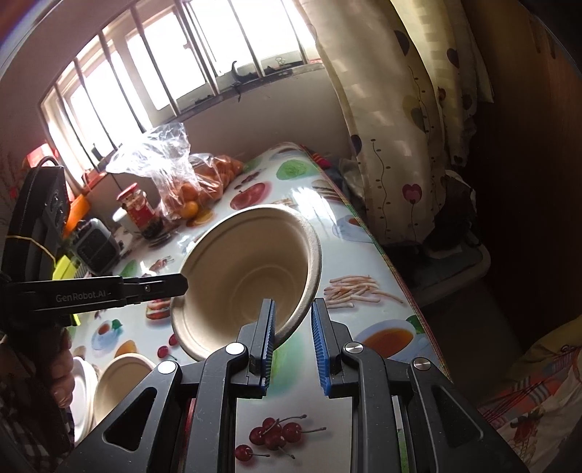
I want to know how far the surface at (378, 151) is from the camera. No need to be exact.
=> Around 39 cm.
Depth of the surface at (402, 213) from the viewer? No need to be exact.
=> Around 42 cm.
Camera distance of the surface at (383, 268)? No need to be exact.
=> Around 22 cm.
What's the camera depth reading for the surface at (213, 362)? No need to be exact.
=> Around 7 cm.
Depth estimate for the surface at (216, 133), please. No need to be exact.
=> Around 58 cm.
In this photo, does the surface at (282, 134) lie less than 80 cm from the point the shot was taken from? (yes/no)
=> Yes.
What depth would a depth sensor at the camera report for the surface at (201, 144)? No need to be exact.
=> Around 60 cm.
